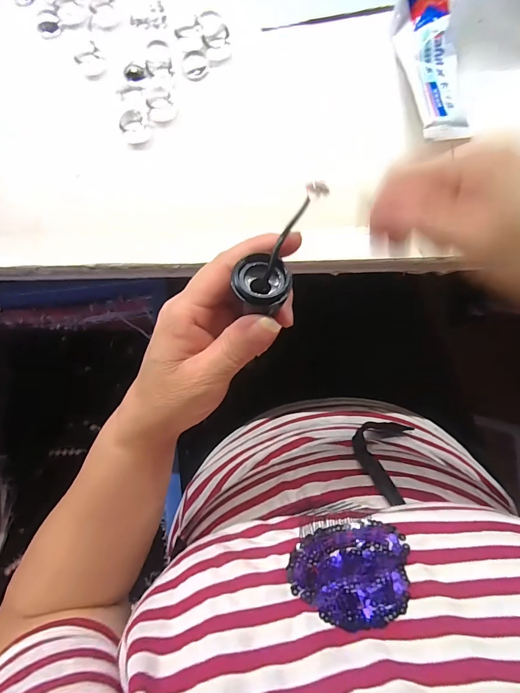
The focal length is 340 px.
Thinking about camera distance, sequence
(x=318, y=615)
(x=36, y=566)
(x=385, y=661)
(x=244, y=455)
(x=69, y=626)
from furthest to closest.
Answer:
(x=244, y=455), (x=36, y=566), (x=69, y=626), (x=318, y=615), (x=385, y=661)

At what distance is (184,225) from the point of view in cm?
30.2

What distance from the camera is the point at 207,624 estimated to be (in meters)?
0.181

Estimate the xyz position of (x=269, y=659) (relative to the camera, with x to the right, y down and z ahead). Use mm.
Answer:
(5, 156, 171)

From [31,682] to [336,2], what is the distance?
0.481 meters

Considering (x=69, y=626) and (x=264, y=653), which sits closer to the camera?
(x=264, y=653)

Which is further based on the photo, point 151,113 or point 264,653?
point 151,113

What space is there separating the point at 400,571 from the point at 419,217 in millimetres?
193

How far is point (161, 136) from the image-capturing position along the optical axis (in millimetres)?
268

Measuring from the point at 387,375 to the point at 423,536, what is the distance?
0.393 m

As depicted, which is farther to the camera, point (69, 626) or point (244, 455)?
point (244, 455)

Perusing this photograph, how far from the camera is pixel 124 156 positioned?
267mm

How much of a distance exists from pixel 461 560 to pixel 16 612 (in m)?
0.297

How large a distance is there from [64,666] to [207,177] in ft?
1.144

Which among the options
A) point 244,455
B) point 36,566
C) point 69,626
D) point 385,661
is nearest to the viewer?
point 385,661

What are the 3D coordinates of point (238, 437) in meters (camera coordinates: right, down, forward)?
(-0.024, 0.103, 0.390)

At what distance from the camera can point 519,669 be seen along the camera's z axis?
15.3 cm

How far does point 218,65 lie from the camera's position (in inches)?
10.35

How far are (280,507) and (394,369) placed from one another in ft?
1.240

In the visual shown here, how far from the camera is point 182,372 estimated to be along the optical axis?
0.177 m

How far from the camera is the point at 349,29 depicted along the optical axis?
0.838 feet

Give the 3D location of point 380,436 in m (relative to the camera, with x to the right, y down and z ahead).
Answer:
(0.118, 0.088, 0.336)

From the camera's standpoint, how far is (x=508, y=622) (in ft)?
0.552
